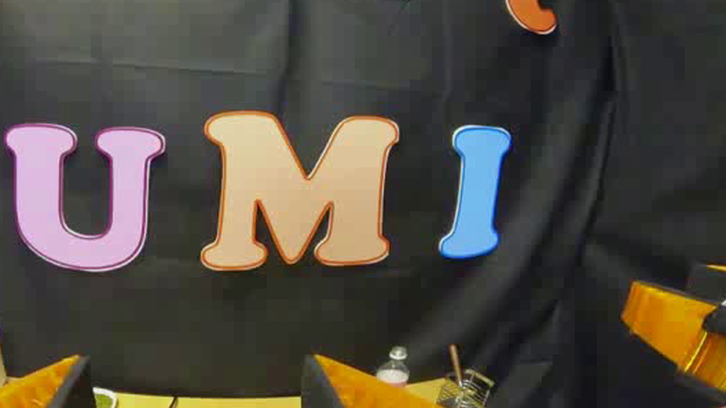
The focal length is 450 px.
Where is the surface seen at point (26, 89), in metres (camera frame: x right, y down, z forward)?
(-0.600, -0.237, 0.602)

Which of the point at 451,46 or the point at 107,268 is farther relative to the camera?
the point at 451,46

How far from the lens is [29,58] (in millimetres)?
599

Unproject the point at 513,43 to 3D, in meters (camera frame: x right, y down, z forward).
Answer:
(0.390, -0.405, 0.955)

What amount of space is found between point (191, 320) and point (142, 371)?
0.16 m

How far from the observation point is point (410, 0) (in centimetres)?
84.8

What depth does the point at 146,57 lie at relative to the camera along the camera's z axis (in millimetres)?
679

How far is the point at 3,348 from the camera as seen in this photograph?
607mm

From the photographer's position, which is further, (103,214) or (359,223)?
(359,223)

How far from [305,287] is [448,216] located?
1.090ft

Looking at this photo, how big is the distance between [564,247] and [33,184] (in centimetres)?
120.0

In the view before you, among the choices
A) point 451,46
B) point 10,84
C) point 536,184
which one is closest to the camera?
point 10,84

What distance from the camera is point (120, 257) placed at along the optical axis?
2.246 feet

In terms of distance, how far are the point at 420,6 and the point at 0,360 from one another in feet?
3.87

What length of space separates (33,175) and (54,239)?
0.14 metres

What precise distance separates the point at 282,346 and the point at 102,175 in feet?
1.66

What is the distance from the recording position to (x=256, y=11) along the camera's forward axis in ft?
2.44

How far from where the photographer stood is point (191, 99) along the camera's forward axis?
2.334 ft

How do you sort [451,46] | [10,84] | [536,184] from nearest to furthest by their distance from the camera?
1. [10,84]
2. [451,46]
3. [536,184]

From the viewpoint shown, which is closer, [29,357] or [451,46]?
[29,357]

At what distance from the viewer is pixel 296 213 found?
0.78 metres

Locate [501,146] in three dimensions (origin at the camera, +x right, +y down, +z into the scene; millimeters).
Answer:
(315, -133, 944)

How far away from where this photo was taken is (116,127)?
668 mm
